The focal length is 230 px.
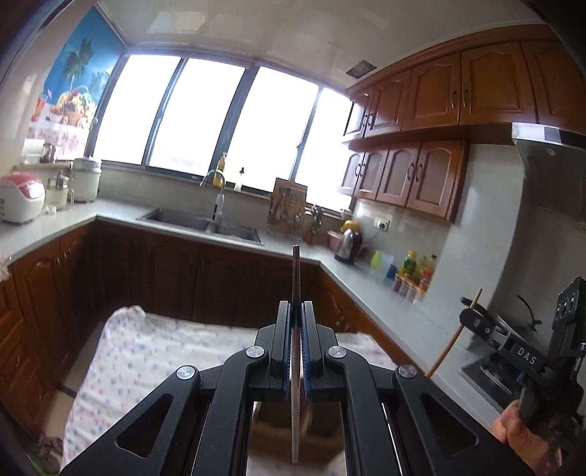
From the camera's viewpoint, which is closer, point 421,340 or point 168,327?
point 168,327

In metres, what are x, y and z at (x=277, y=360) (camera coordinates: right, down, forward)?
(-0.007, 0.040, 0.075)

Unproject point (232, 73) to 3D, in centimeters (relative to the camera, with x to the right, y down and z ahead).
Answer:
(-57.0, -156.8, 148.1)

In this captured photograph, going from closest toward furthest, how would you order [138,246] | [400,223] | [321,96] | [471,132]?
1. [471,132]
2. [138,246]
3. [400,223]
4. [321,96]

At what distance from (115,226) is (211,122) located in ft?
3.877

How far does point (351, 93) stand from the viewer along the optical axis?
165.5 cm

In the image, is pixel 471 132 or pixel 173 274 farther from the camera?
pixel 173 274

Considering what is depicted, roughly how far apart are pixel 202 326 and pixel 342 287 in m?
0.740

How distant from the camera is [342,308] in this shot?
107.9 cm

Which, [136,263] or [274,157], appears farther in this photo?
[274,157]

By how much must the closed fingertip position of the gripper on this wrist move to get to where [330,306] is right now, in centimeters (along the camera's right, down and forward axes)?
(18.2, 26.6, 104.4)

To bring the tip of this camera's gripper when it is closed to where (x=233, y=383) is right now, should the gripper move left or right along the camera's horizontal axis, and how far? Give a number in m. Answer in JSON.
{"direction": "left", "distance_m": 0.020}

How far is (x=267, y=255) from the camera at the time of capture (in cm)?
128.9

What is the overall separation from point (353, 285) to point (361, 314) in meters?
0.192

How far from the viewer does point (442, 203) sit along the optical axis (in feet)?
2.930

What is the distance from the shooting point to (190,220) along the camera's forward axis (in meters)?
1.456

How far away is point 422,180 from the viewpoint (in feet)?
3.411

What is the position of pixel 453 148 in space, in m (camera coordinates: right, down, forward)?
(0.773, -0.502, 0.829)

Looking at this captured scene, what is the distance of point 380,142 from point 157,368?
1.672 m

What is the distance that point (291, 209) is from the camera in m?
1.633

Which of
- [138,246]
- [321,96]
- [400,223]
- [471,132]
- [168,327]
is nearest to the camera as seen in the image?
[168,327]

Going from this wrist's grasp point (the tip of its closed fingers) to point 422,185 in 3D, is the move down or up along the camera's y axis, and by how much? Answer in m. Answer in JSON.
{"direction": "up", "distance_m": 0.386}

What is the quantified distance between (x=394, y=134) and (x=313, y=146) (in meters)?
0.904

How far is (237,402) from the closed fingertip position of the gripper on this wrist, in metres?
0.081

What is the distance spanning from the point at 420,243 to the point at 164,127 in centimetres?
219.5

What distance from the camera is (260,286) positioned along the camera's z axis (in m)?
1.336

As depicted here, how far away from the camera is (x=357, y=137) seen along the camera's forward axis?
1.498m
